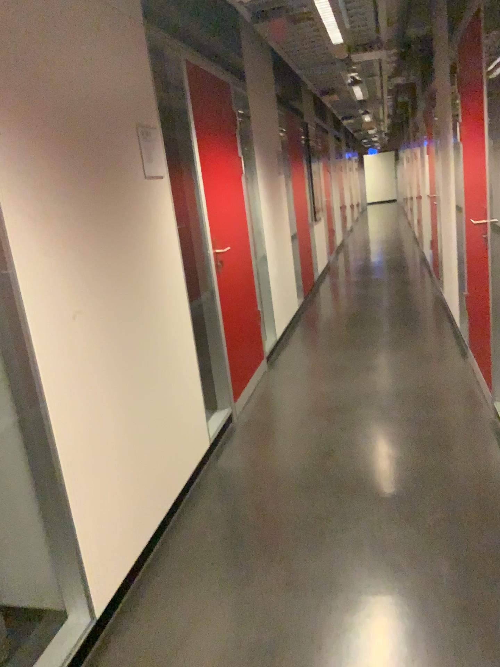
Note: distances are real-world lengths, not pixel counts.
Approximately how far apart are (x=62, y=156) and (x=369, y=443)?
2.07m

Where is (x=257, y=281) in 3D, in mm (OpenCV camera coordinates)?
(71, -353, 4391)

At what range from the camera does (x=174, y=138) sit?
3012mm

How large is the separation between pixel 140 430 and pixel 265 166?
3.12 metres

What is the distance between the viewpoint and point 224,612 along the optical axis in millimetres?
1894

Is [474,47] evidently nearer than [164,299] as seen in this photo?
No

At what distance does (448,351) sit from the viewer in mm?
4207

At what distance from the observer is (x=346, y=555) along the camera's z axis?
2105 millimetres

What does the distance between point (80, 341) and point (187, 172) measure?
1.58 metres

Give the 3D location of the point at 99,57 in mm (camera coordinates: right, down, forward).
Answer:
(-557, -999, 2070)

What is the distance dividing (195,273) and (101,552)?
165 cm

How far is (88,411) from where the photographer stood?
6.15 feet

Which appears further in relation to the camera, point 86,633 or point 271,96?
point 271,96

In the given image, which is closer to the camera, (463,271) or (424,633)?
(424,633)

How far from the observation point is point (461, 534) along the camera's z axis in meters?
2.14

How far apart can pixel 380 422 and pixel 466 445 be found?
0.52m

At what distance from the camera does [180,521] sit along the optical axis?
2.48 m

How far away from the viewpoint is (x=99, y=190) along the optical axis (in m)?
2.03

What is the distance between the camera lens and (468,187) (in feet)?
11.0

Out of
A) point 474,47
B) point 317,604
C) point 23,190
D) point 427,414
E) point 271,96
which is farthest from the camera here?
point 271,96

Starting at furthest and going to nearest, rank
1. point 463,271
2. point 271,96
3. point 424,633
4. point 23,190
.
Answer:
point 271,96 > point 463,271 > point 424,633 > point 23,190

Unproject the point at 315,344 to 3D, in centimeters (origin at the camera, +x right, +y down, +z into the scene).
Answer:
(57, 15, 481)

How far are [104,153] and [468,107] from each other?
2.08m
